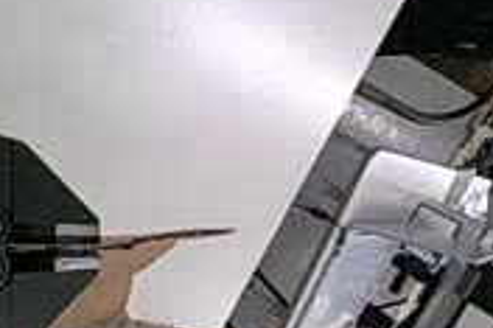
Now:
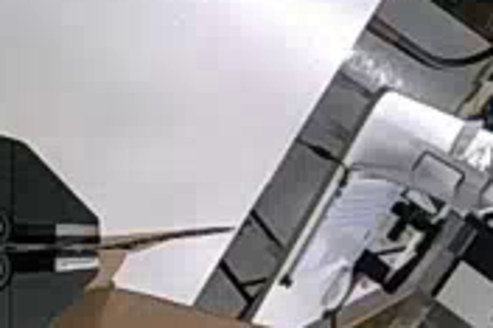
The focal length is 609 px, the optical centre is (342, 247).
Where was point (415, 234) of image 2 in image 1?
[417, 285]
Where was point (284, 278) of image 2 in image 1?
out of view
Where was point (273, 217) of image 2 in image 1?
[276, 274]
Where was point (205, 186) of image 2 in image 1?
[203, 264]
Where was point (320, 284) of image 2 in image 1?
out of view
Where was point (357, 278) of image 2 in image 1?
out of view
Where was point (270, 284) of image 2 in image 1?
out of view
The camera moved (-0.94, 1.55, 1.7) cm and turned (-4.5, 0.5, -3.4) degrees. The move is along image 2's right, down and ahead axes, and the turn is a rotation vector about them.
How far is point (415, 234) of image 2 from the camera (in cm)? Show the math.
Match in image 1: (417, 285)
Lens distortion: small
Corrected for the turn = (417, 285) rotated by (4.5, -0.5, 3.4) degrees = (410, 241)
Disparity in y = 241 − 234 = 7 px, too small to triangulate
Depth by eye ≈ 138.3 cm
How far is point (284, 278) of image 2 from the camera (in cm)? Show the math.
Match in image 1: out of view, so can't triangulate
Depth by eye ≈ 110.6 cm
